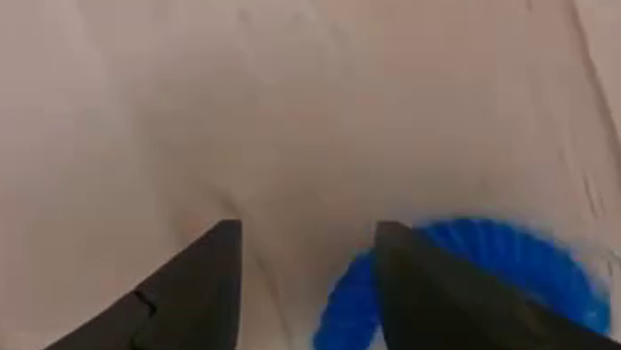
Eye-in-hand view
Prompt: Pixel x=52, y=151: more than 19 cm from the lens or not?
Response: Nope

Prompt: Pixel x=360, y=345: more than 8.7 cm from the lens or not?
Response: Yep

Prompt: Pixel x=464, y=216: more than 18 cm from the lens or not?
Response: Nope

Prompt: Pixel x=407, y=161: more than 8 cm from the lens or not?
Response: Yep

Prompt: Pixel x=572, y=48: more than 18 cm from the lens or not?
Response: Nope

Prompt: Pixel x=273, y=289: more than 9 cm from the lens or not?
Response: Yep

Prompt: Give me the direct distance from pixel x=52, y=151 to pixel x=351, y=177.
Response: 5.9 cm

Prompt: Measure how far pixel x=360, y=345 and pixel x=407, y=161 are from each other.
Response: 3.8 cm

